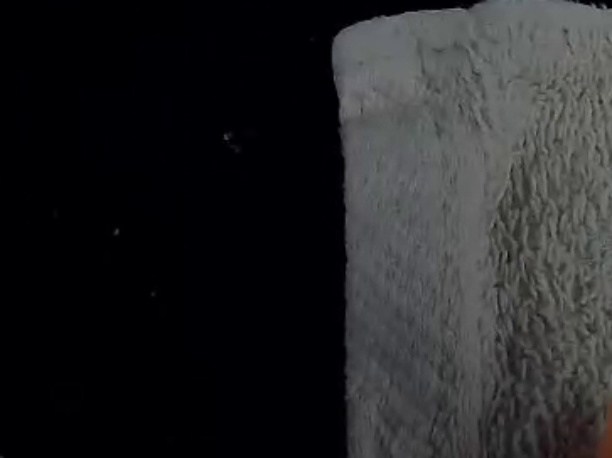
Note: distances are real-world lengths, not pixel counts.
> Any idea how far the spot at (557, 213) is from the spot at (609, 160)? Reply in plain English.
Measured point to point, the spot at (557, 213) and the spot at (609, 160) are 1.3 centimeters apart.
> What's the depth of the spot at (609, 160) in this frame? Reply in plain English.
The camera's distance to the spot at (609, 160) comes out to 12.6 centimeters.
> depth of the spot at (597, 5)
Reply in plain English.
Relative to the camera, the spot at (597, 5) sits at a depth of 13.7 centimeters.
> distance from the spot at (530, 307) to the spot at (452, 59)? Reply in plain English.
The 3D distance between the spot at (530, 307) and the spot at (452, 59) comes to 3.7 centimeters.
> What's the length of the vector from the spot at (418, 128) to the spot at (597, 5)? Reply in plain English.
The actual distance between the spot at (418, 128) and the spot at (597, 5) is close to 4.0 centimeters.
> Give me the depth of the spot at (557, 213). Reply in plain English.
Seen from the camera, the spot at (557, 213) lies at a depth of 12.3 centimeters.
